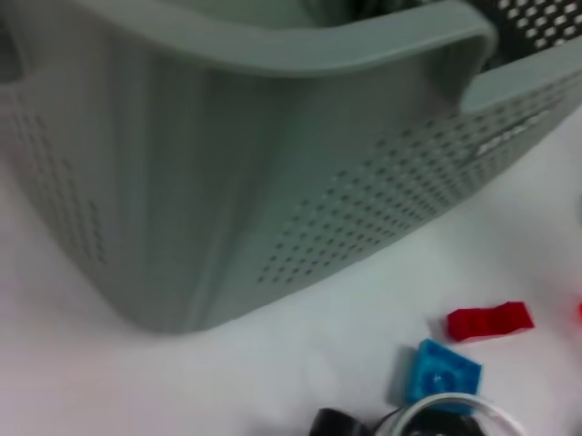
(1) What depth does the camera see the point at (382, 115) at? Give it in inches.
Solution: ~5.8 in.
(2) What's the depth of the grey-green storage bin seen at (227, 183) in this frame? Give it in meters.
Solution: ~0.142 m.
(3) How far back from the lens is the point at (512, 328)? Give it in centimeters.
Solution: ~30.1 cm.
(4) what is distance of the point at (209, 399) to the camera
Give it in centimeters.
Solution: ~24.9 cm.
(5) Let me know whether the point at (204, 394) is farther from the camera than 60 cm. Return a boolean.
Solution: False
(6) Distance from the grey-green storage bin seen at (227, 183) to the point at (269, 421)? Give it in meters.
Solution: ~0.148 m.
